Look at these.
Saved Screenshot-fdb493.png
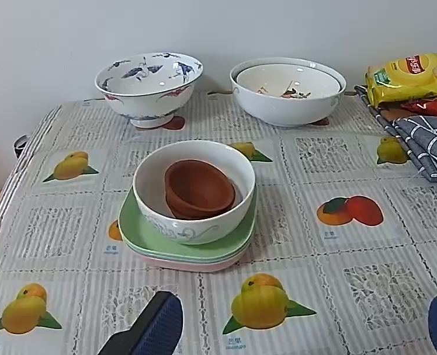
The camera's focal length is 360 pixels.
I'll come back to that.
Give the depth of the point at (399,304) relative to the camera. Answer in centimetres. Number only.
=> 30.1
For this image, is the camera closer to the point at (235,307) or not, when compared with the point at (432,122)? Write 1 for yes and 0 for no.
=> 1
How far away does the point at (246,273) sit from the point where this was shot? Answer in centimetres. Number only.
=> 35.0
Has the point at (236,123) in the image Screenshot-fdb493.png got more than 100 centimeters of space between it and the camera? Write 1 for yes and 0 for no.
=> 0
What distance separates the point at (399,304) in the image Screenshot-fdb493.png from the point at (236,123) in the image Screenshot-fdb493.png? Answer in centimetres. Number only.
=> 38.3
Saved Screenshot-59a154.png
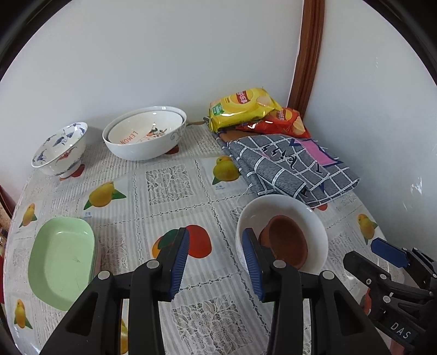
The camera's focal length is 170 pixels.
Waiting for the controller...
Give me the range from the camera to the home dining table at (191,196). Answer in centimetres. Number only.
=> 27.9
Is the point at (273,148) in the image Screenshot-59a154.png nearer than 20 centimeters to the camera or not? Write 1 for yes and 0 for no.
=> 0
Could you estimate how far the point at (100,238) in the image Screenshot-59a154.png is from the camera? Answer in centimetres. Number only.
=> 21.1
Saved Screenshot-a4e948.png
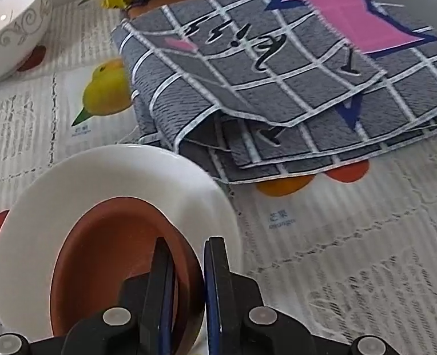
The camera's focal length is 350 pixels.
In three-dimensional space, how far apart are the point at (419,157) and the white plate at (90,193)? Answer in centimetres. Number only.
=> 22.3
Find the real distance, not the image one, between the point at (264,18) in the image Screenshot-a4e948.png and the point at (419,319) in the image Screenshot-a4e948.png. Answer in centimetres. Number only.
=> 24.5
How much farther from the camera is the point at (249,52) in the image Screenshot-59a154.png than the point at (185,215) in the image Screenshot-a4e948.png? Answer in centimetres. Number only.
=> 19.7
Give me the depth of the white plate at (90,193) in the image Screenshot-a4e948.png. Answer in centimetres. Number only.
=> 18.5
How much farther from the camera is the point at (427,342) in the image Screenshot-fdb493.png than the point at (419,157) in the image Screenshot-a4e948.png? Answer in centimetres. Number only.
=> 3.8
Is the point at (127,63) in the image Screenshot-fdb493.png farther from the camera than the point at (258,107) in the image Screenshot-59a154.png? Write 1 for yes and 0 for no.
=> 1
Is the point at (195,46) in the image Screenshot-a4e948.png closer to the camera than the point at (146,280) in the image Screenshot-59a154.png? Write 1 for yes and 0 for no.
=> 0
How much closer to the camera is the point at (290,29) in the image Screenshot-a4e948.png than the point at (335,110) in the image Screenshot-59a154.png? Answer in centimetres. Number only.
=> 14.0
